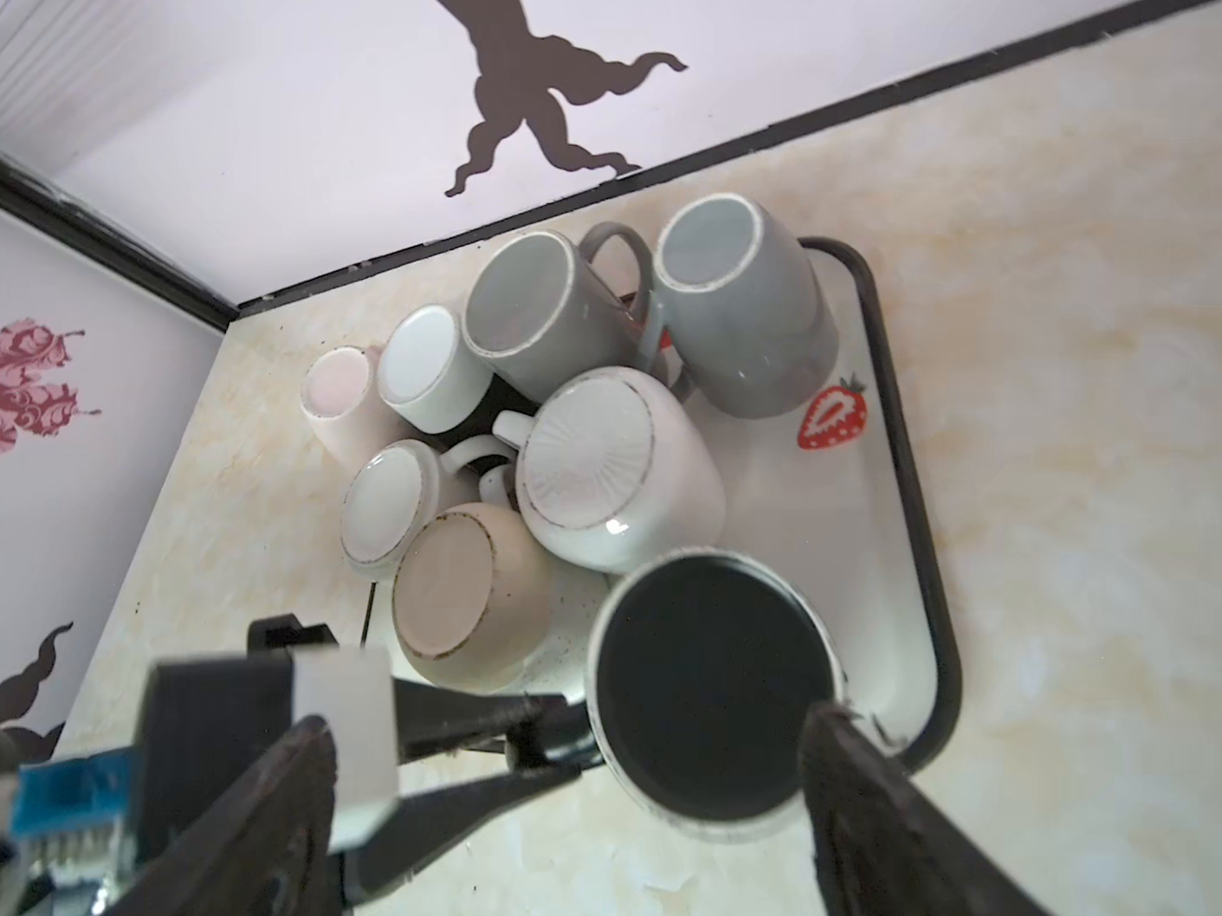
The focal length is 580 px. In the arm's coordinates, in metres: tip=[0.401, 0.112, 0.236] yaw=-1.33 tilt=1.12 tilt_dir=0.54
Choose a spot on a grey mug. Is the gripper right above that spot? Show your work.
Grey mug: at (740, 310)
Where the gripper would land: (746, 769)
Error right in the picture ~ 0.023 m
Error up in the picture ~ 0.169 m
Picture right, in the arm's axes = (cos(yaw), sin(yaw)) = (cos(-1.33), sin(-1.33)) = (0.238, -0.971)
Picture up, in the arm's axes = (-sin(yaw), cos(yaw)) = (0.971, 0.238)
Move = error right * picture right + error up * picture up = 0.023 * (0.238, -0.971) + 0.169 * (0.971, 0.238) = (0.170, 0.018) m
New position = tip + move = (0.401, 0.112) + (0.170, 0.018) = (0.571, 0.130) m
Distance to move = sqrt(0.170**2 + 0.018**2) = 0.171 m
Lined up (within 0.02 m)? 0.171 >= 0.02, so no
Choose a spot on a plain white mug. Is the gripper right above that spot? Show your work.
Plain white mug: at (417, 480)
Where the gripper would land: (746, 769)
Error right in the picture ~ -0.176 m
Error up in the picture ~ 0.145 m
Picture right, in the arm's axes = (cos(yaw), sin(yaw)) = (cos(-1.33), sin(-1.33)) = (0.238, -0.971)
Picture up, in the arm's axes = (-sin(yaw), cos(yaw)) = (0.971, 0.238)
Move = error right * picture right + error up * picture up = -0.176 * (0.238, -0.971) + 0.145 * (0.971, 0.238) = (0.099, 0.205) m
New position = tip + move = (0.401, 0.112) + (0.099, 0.205) = (0.500, 0.317) m
Distance to move = sqrt(0.099**2 + 0.205**2) = 0.228 m
Lined up (within 0.02 m)? 0.228 >= 0.02, so no
